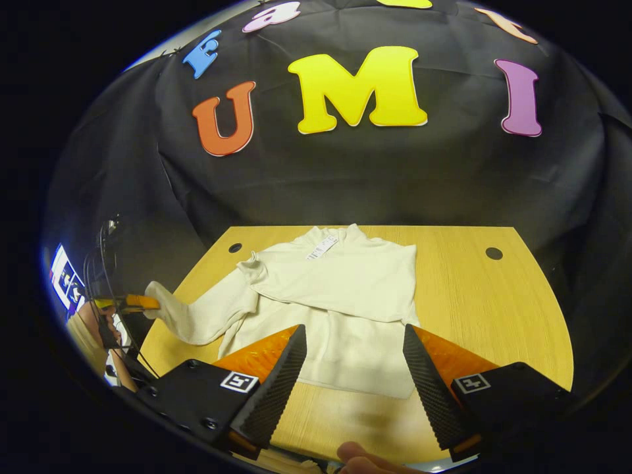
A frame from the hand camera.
What's the distance from my viewpoint to the worktop at 494,303? A rough figure will do. Write numbers in words. Thirty-one centimetres
What's the spatial distance between the worktop at 494,303 and the garment at 342,289? A rough figure will do. Write numbers in words. Thirty-five centimetres
Please tell me the depth of pixel 205,260 as seen from the camera. A rough figure will do. Write numbers in words. Seventy-three centimetres
is the garment at 342,289 further away than 30 centimetres from cam
(yes/no) Yes
Say the depth of pixel 195,191. A rough figure will do. Write numbers in words. Eighty-one centimetres
Can you tell how much farther the camera is from pixel 409,230 than from pixel 332,274? A rough figure will do. Write numbers in words. Twelve centimetres
Which sits further from the lens, pixel 375,305 or pixel 252,349? Pixel 375,305
